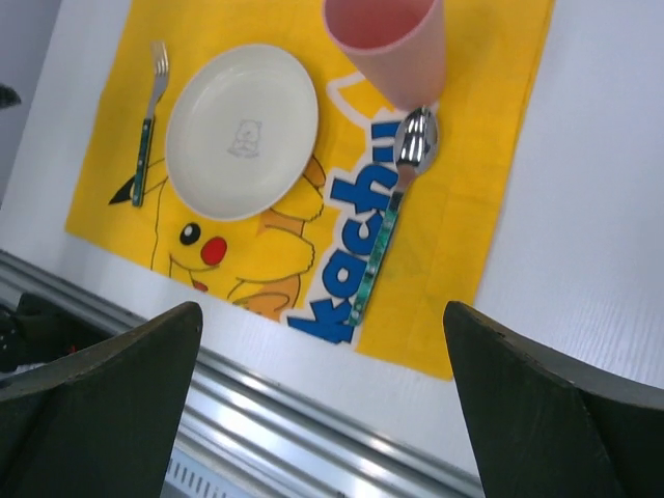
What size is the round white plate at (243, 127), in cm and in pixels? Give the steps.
Actual span ≈ 19.7 cm
Opposite edges: (201, 214), (282, 51)
Span in pixels = √((282 − 201)² + (214 − 51)²) = 182 px
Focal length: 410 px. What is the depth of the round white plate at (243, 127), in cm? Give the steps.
Depth = focal length × actual span ÷ span in pixels = 410 × 19.7 ÷ 182 = 44.4 cm
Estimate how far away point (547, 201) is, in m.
0.34
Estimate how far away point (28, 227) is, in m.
0.61
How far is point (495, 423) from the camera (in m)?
0.11
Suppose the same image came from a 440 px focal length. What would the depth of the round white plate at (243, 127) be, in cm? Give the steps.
Depth = focal length × actual span ÷ span in pixels = 440 × 19.7 ÷ 182 = 47.6 cm
